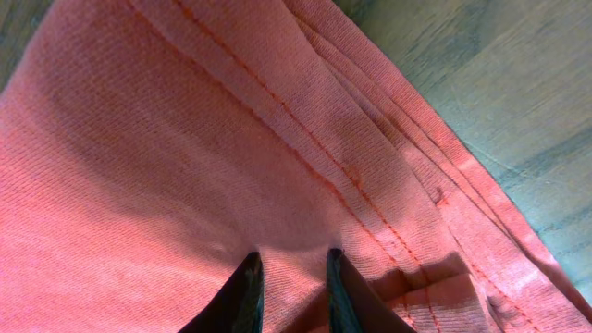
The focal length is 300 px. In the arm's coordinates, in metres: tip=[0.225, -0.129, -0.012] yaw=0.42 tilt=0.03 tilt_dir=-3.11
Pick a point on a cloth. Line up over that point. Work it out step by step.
Cloth: pixel (295, 277)
Going straight down, the gripper lands at: (292, 275)
Offset right in the picture ≈ 0.001 m
Offset up in the picture ≈ 0.001 m
Picture right, in the arm's axes = (cos(yaw), sin(yaw)) = (cos(0.42), sin(0.42)) = (0.913, 0.408)
Picture up, in the arm's axes = (-sin(yaw), cos(yaw)) = (-0.408, 0.913)
Move = offset right · picture right + offset up · picture up = 0.001 · (0.913, 0.408) + 0.001 · (-0.408, 0.913) = (0.001, 0.001) m
New position = tip + move = (0.225, -0.129) + (0.001, 0.001) = (0.226, -0.128) m
Distance to move = √(0.001² + 0.001²) = 0.001 m
Lined up to begin with (within 0.02 m)? 0.001 < 0.02, so yes
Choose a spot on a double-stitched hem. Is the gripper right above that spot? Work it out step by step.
Double-stitched hem: pixel (371, 200)
Going straight down, the gripper lands at: (292, 275)
Offset right in the picture ≈ 0.021 m
Offset up in the picture ≈ 0.031 m
Picture right, in the arm's axes = (cos(yaw), sin(yaw)) = (cos(0.42), sin(0.42)) = (0.913, 0.408)
Picture up, in the arm's axes = (-sin(yaw), cos(yaw)) = (-0.408, 0.913)
Move = offset right · picture right + offset up · picture up = 0.021 · (0.913, 0.408) + 0.031 · (-0.408, 0.913) = (0.007, 0.037) m
New position = tip + move = (0.225, -0.129) + (0.007, 0.037) = (0.232, -0.092) m
Distance to move = √(0.007² + 0.037²) = 0.038 m
Lined up (within 0.02 m)? 0.038 ≥ 0.02, so no
